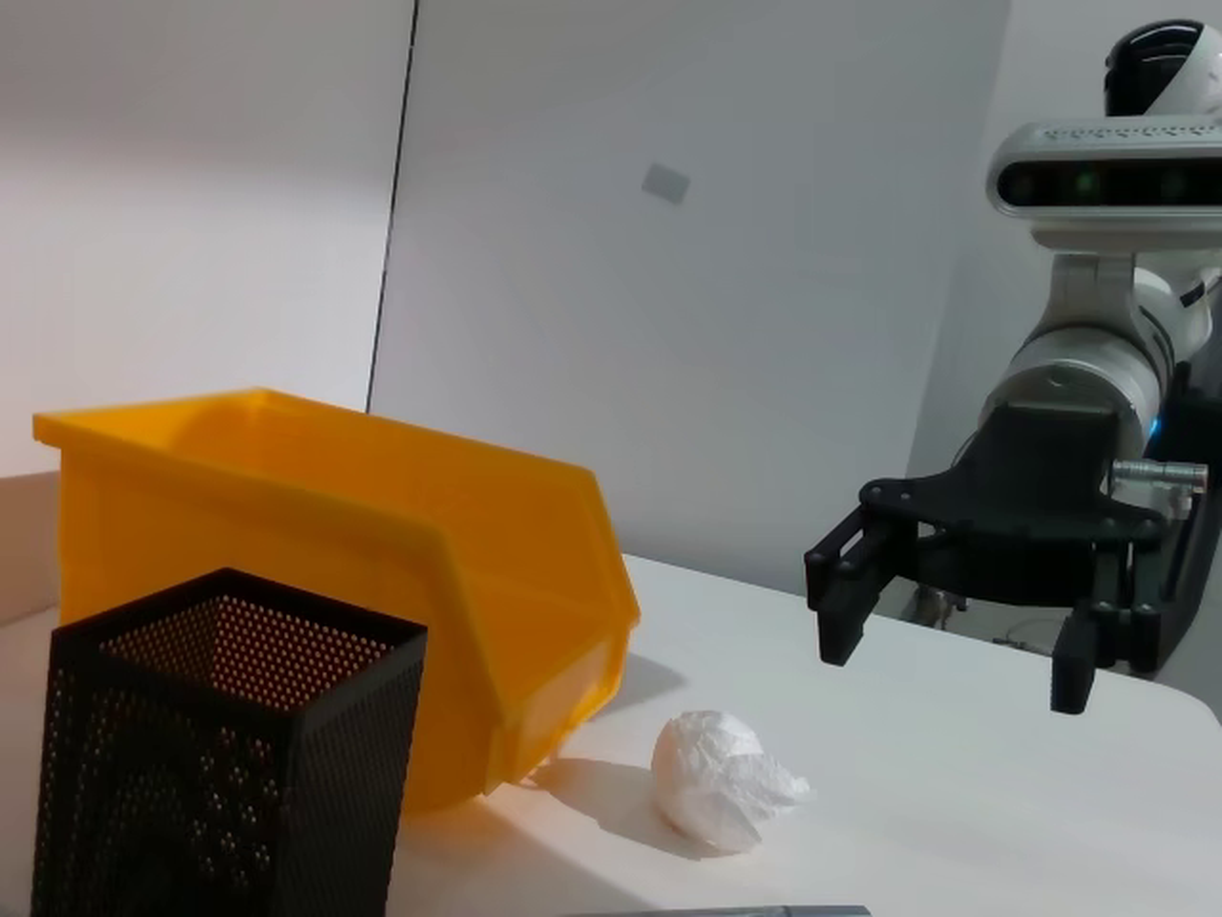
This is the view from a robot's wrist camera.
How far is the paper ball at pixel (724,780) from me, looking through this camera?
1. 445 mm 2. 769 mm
1
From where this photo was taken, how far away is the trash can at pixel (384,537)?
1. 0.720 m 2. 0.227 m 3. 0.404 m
3
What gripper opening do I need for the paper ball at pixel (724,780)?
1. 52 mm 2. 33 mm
1
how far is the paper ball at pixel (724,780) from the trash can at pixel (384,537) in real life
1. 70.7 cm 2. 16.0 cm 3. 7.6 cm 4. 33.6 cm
2
